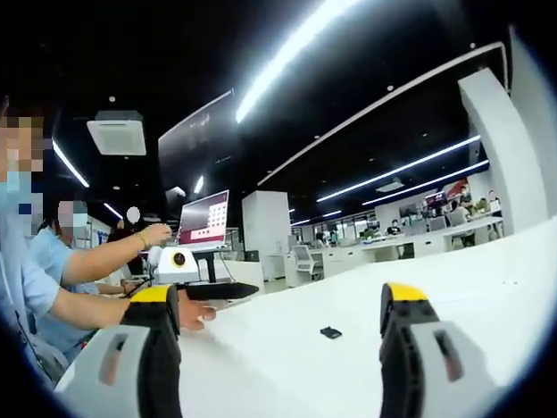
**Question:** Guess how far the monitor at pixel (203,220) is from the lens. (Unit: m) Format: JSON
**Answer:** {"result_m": 0.826}

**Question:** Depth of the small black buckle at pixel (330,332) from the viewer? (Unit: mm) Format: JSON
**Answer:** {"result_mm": 260}

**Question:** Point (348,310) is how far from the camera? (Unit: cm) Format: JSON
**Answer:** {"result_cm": 35.4}

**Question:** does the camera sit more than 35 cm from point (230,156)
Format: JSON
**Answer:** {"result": true}

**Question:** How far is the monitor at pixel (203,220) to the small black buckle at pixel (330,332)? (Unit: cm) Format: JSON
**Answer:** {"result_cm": 73.1}

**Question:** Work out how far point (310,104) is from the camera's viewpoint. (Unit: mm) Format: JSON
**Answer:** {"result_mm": 2462}

